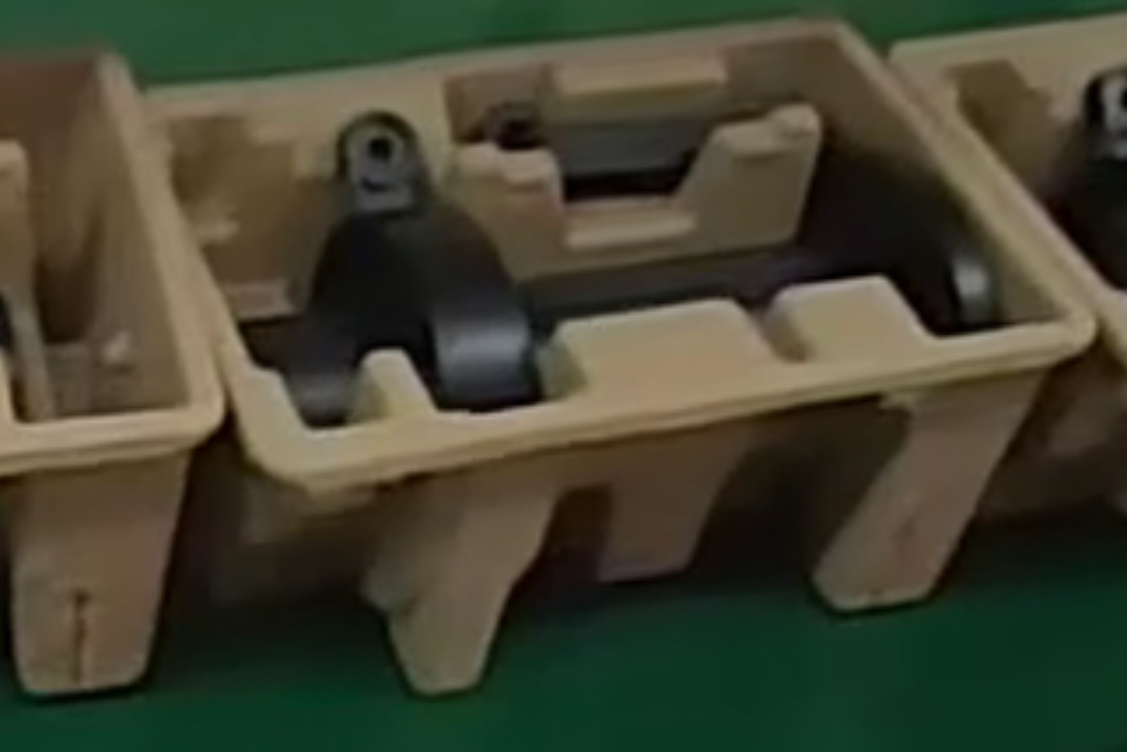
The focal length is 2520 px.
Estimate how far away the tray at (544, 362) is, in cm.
68.1
